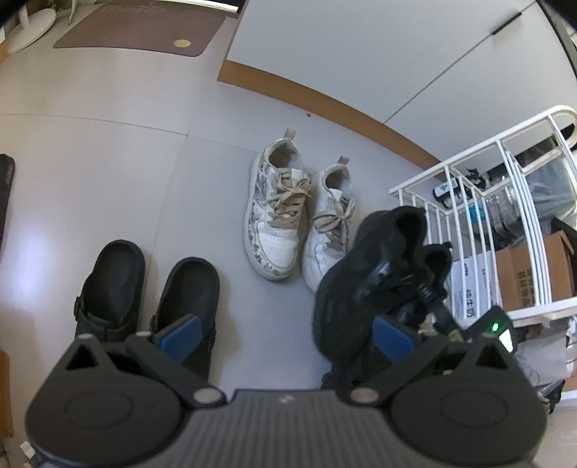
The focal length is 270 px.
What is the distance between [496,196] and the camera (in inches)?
29.76

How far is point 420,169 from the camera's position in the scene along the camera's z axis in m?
0.896

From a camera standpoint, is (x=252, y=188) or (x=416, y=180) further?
(x=416, y=180)

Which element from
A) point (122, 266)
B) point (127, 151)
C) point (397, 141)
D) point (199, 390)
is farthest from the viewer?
point (397, 141)

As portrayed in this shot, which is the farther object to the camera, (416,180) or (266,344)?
(416,180)

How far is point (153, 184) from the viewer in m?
0.494

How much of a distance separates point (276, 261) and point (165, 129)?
40.5cm

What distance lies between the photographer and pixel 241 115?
627 millimetres

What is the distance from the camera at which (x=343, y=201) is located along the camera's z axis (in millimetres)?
552

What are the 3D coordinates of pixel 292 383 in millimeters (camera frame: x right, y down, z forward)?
(8, 257, 507)

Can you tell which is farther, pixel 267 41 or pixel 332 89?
pixel 332 89

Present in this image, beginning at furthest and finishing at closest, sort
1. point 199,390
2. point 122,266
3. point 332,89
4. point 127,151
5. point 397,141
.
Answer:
point 397,141 → point 332,89 → point 127,151 → point 122,266 → point 199,390

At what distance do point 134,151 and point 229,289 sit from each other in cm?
37.3

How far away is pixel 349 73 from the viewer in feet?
1.840

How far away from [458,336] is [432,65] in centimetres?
63.5

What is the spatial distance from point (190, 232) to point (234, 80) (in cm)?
46.0

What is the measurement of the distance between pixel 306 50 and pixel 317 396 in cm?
69.5

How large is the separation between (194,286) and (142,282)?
3.81 inches

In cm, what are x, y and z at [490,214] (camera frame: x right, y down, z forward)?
(78.7, -16.6, 82.7)

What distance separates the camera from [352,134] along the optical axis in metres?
0.781

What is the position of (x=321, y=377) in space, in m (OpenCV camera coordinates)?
(0.071, 0.256, 0.535)

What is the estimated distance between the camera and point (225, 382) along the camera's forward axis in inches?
18.01

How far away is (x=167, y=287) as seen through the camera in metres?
0.425
